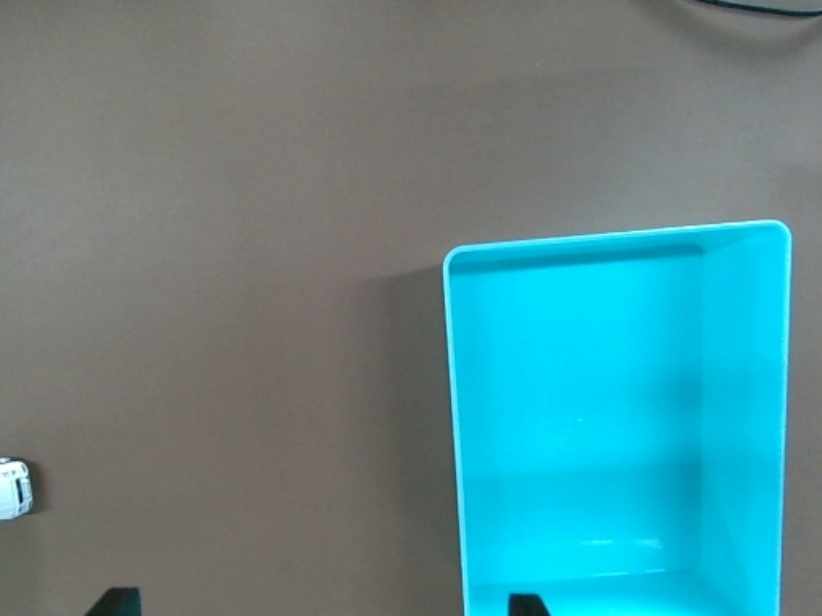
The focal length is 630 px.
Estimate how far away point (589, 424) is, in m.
0.557
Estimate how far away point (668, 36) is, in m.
0.497
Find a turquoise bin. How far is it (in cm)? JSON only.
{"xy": [619, 358], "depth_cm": 54.6}
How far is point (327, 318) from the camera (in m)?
0.542
